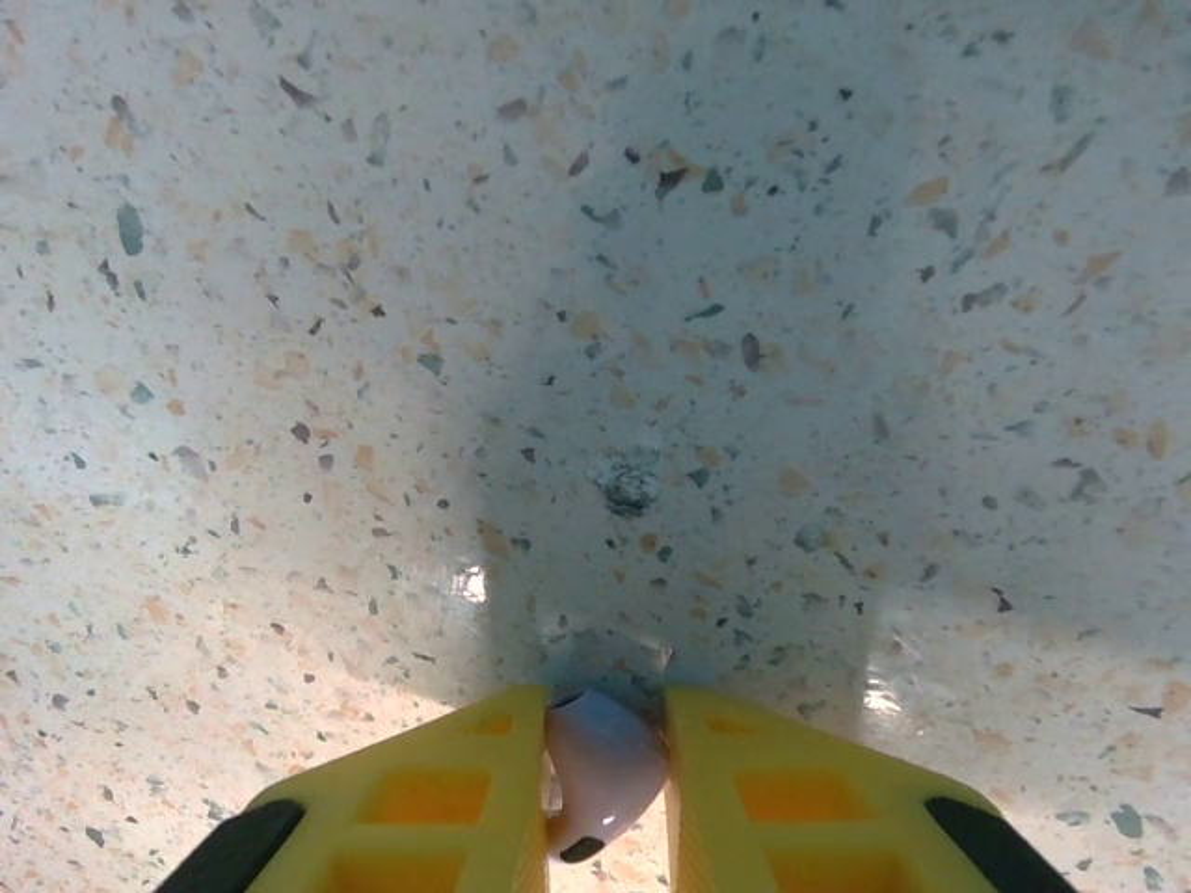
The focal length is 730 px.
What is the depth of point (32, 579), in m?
0.105
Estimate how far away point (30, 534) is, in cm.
10.2
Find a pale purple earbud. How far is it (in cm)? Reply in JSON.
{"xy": [605, 754], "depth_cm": 8.4}
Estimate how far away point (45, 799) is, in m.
0.123
